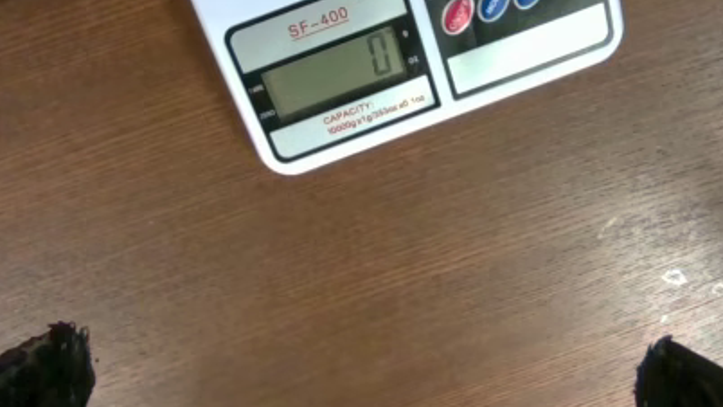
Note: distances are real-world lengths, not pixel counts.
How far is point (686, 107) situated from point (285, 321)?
0.668 feet

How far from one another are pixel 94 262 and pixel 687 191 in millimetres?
267

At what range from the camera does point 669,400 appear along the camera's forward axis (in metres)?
0.092

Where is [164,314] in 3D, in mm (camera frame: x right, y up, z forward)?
(-87, -49, 265)

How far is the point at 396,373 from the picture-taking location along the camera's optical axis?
0.283 metres

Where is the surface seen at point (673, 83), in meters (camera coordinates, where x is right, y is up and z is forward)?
(0.137, 0.052, 0.249)

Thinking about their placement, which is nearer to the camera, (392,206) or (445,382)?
(392,206)

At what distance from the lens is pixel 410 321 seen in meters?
0.275

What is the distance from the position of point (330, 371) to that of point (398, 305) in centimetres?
4.6

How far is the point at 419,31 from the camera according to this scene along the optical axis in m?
0.215

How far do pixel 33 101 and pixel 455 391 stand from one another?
8.95 inches

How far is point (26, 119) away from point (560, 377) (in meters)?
0.267

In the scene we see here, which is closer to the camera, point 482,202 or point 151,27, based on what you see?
point 151,27

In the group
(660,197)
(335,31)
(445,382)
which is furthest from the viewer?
(445,382)

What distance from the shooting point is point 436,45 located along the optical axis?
0.218 metres

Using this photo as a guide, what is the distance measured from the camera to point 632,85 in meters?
0.248

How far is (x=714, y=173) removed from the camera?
263 mm

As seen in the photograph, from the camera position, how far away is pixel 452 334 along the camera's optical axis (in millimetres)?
279

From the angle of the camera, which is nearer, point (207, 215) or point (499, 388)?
point (207, 215)

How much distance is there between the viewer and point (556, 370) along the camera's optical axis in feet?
0.949

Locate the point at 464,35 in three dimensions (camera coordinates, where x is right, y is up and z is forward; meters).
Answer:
(0.040, 0.064, 0.218)

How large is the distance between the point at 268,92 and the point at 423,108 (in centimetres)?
6.0

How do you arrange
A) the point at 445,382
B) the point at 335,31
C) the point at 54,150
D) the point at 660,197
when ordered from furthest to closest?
the point at 445,382
the point at 660,197
the point at 54,150
the point at 335,31
